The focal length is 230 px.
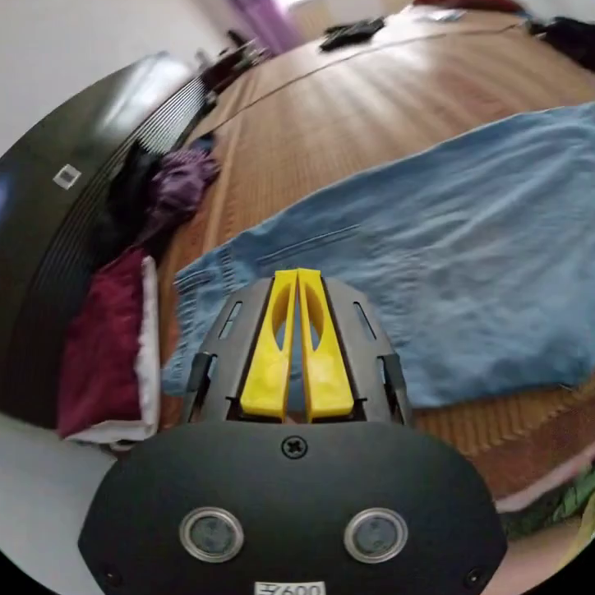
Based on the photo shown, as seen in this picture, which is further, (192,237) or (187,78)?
(187,78)

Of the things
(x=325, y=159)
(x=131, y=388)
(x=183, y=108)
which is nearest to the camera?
(x=131, y=388)

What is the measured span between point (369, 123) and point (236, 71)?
3025mm

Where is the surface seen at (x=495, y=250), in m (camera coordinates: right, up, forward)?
(0.305, 0.064, 0.274)

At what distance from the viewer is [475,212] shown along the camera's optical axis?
0.979 ft

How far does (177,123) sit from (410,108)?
2266 mm

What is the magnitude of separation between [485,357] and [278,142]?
91.5cm

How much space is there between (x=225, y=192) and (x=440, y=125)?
2.466 feet

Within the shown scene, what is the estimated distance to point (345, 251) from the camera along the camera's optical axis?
404 millimetres

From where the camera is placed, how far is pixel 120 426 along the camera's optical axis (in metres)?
0.39

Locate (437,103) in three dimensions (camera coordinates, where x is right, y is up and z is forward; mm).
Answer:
(460, 606, 494)

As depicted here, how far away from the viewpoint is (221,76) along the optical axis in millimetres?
2178

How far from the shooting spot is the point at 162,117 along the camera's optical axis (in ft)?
5.07

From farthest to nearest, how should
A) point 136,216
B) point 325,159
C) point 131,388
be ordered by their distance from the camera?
point 136,216
point 325,159
point 131,388

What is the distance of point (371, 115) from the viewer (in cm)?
59.8

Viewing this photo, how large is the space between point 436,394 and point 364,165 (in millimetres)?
541

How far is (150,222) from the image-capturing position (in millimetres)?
842

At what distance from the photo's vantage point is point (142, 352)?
1.655 ft

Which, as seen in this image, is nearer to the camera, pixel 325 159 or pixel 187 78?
pixel 325 159

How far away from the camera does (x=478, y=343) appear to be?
0.893 feet

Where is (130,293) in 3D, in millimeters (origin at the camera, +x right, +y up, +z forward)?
(-467, 0, 552)

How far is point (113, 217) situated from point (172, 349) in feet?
2.60
